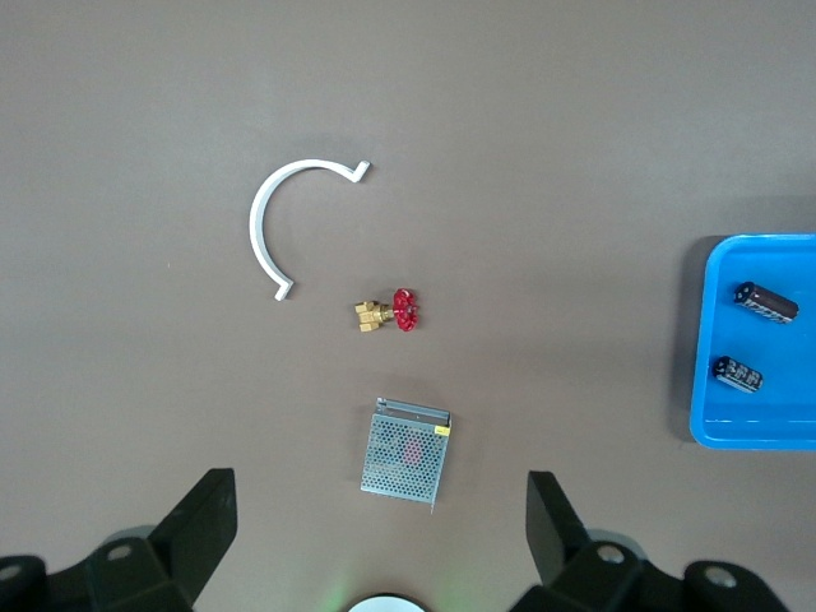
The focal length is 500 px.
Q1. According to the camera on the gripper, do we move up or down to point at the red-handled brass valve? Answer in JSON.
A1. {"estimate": "up"}

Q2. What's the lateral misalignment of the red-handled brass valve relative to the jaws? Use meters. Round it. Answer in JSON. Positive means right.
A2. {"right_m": -0.04}

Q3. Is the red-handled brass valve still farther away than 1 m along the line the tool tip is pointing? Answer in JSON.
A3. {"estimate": false}

